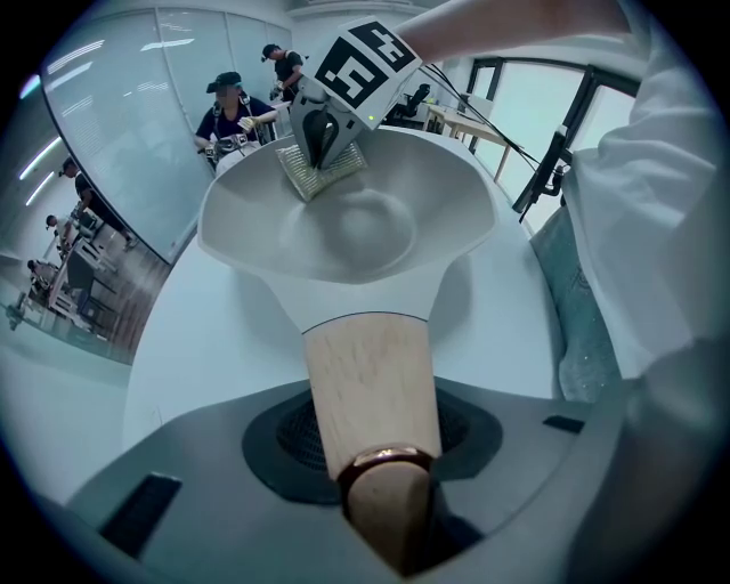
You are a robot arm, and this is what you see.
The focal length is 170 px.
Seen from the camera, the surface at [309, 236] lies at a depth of 8.4 inches.
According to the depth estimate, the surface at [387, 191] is 9.7 inches from the camera.
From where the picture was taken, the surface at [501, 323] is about 6.7 inches away.
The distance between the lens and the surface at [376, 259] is 8.0 inches.
